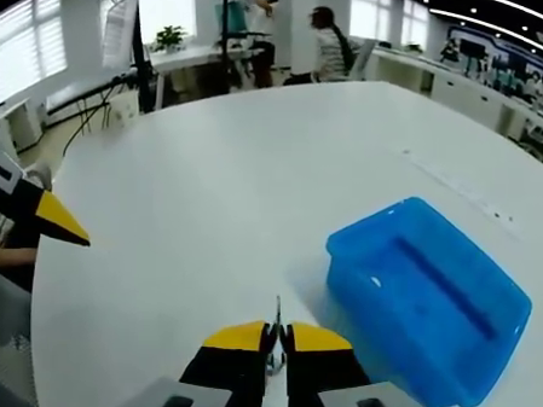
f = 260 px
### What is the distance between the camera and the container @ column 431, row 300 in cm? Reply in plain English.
The estimated depth of the container @ column 431, row 300 from the camera is 19.2 centimetres.

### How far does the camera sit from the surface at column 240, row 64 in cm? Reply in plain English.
From the lens, the surface at column 240, row 64 is about 205.6 centimetres away.

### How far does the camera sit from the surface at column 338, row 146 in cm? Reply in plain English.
The depth at the surface at column 338, row 146 is 42.1 centimetres.

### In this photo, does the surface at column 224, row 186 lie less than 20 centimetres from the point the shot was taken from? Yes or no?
No.

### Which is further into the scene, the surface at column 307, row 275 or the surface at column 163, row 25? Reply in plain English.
Between the surface at column 307, row 275 and the surface at column 163, row 25, the more distant from the lens is the surface at column 163, row 25.

